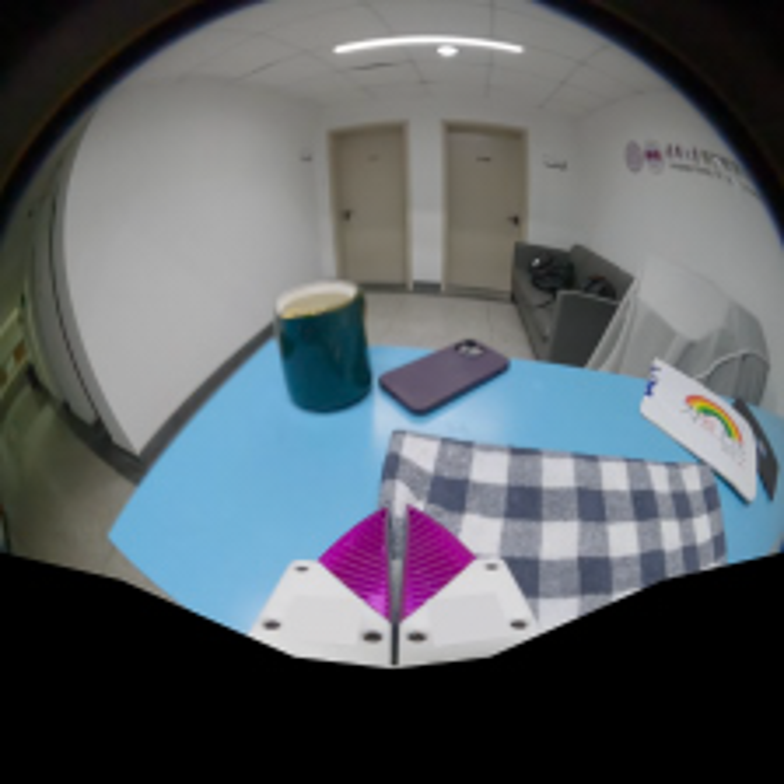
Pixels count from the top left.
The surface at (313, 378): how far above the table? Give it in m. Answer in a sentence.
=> Its height is 0.048 m.
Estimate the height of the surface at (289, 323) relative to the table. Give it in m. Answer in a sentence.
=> Its height is 0.107 m.
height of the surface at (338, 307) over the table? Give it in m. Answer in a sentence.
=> It's 0.115 m up.
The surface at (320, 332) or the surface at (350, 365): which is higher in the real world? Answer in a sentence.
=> It's the surface at (320, 332).
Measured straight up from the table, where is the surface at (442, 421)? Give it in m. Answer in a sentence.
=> It's 0.000 m up.
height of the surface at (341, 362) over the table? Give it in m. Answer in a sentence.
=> Its height is 0.059 m.
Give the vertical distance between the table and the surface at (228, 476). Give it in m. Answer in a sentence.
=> It's 0.000 m up.
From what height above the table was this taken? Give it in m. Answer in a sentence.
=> It's 0.213 m up.
